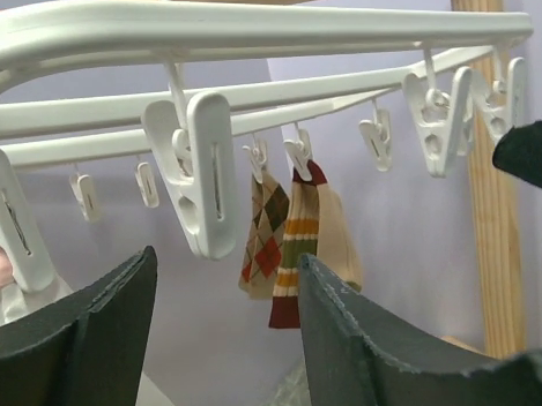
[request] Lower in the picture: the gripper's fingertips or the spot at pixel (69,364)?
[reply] The spot at pixel (69,364) is lower in the picture.
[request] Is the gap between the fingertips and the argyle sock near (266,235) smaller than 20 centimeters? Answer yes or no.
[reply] no
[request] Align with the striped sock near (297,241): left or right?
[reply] Going by the photo, right.
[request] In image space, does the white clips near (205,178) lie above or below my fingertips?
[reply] In the camera image, the white clips near (205,178) is above the fingertips.
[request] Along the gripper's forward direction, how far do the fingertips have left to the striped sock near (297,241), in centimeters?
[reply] About 20.4 centimeters along the axis.
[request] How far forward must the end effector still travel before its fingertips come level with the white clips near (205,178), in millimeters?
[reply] The white clips near (205,178) is 12 millimeters ahead.
